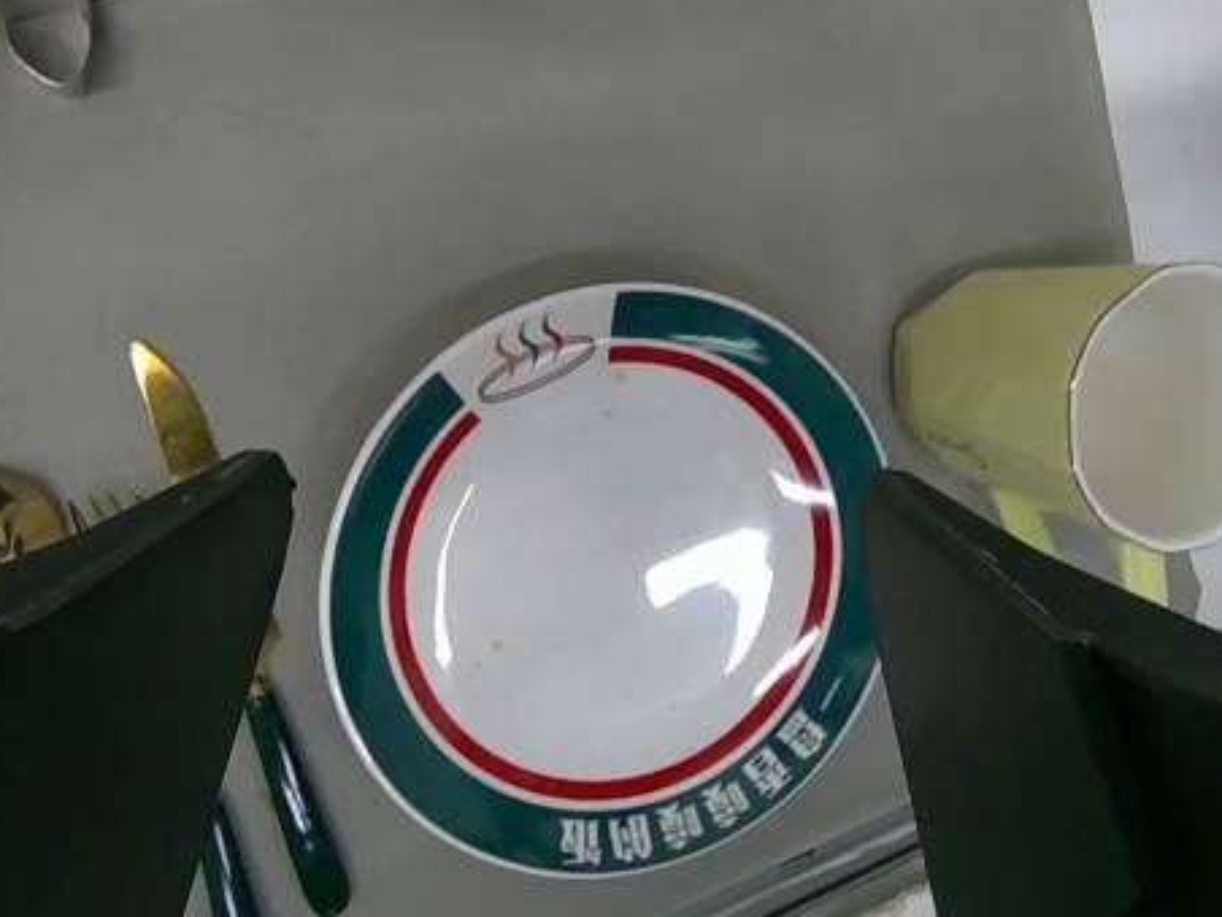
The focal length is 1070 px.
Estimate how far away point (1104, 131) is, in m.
0.417
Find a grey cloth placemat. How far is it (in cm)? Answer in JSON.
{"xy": [763, 55], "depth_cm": 36.4}
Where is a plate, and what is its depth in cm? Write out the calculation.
Pixel: (601, 637)
Endpoints: (590, 876), (606, 286)
Apparent size = sqrt((606 - 590)**2 + (876 - 286)**2) = 590 px
Real size ~ 19.8 cm
Depth = focal length * real size / apparent size = 1070 * 19.8 / 590 = 35.9 cm
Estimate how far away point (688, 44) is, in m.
0.356
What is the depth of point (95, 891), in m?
0.099
